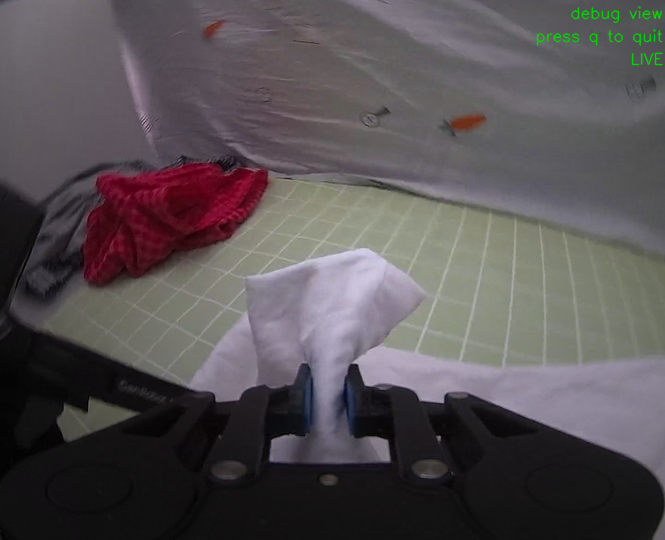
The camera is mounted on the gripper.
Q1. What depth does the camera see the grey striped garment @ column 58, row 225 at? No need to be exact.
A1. 412 mm

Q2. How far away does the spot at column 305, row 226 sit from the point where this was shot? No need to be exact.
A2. 458 mm

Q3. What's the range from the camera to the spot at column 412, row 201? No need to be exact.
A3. 495 mm

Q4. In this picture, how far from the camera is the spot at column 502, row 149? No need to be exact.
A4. 422 mm

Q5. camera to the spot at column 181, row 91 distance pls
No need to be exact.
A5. 616 mm

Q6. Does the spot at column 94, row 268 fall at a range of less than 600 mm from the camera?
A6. yep

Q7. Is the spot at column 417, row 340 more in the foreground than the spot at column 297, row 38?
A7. yep

